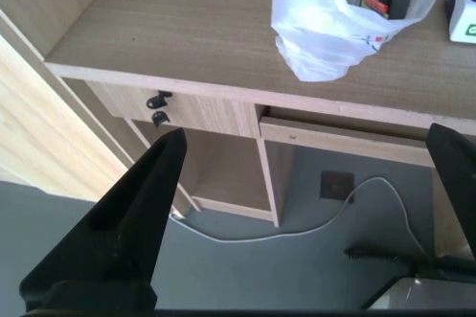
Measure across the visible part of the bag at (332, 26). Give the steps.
Actual size ~ 16.5 cm
Edges: (272, 26), (407, 26)
Size in the image = 407 - 272 = 135 px
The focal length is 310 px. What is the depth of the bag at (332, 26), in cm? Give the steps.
Distance from the camera = focal length * actual size / size in the image = 310 * 16.5 / 135 = 37.9 cm
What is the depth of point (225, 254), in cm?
101.6
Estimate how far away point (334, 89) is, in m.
0.418
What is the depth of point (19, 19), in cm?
42.9
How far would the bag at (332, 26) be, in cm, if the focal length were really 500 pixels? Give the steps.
Distance from the camera = focal length * actual size / size in the image = 500 * 16.5 / 135 = 61.1 cm
